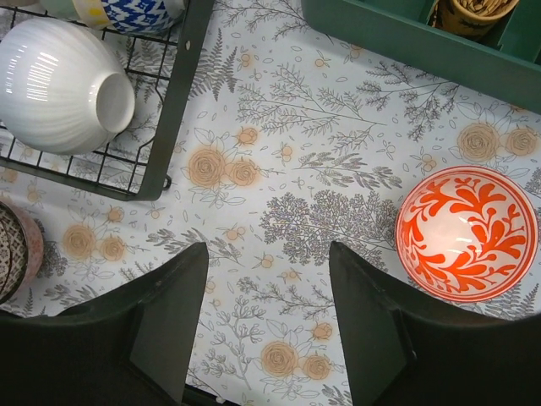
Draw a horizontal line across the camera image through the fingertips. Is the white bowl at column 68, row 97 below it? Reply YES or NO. NO
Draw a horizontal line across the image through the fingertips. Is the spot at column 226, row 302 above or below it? below
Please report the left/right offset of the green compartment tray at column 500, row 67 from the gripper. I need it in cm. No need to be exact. right by 18cm
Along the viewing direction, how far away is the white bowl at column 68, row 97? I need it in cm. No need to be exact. 26cm
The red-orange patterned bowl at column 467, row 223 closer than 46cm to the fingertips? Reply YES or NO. YES
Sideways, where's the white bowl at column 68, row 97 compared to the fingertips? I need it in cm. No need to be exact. left by 16cm
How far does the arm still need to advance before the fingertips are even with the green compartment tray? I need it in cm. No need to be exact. 17cm
